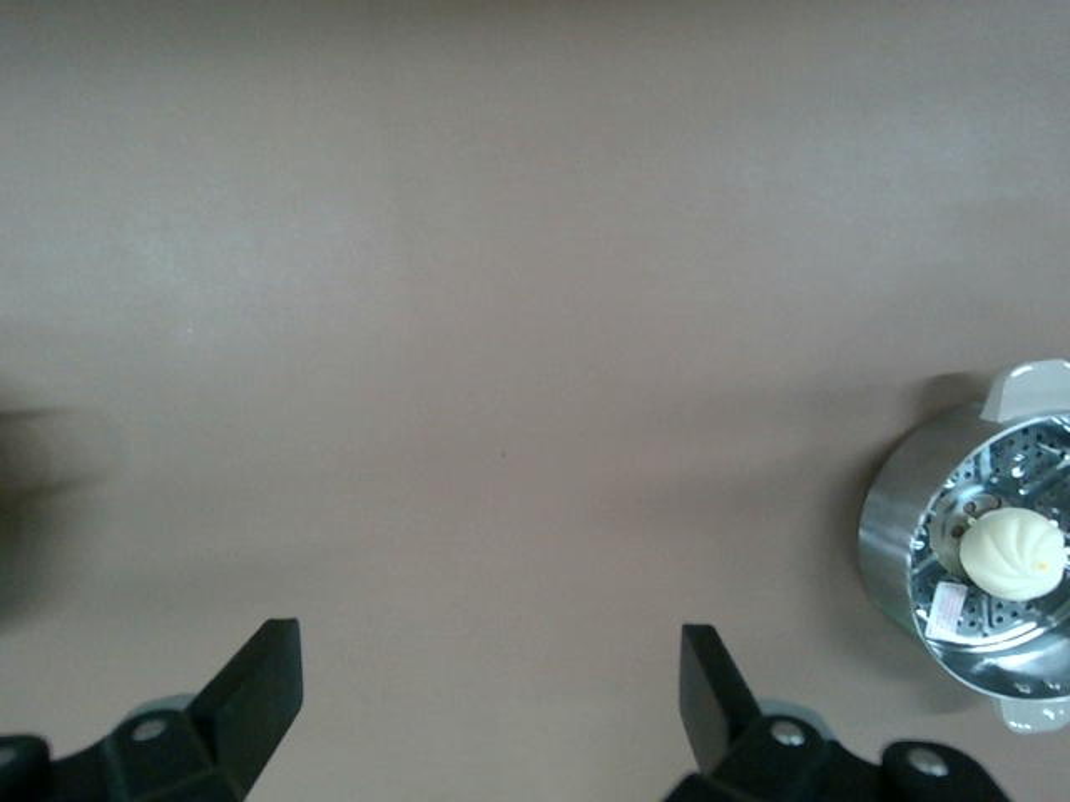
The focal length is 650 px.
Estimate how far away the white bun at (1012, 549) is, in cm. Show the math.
True span: about 7.9 cm
Edges: (1012, 508), (1012, 600)
Span in the image = 600 - 508 = 92 px
Depth = focal length * true span / span in the image = 650 * 7.9 / 92 = 55.8 cm
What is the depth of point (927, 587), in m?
0.586
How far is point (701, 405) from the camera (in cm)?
55.0
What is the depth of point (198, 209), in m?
0.509
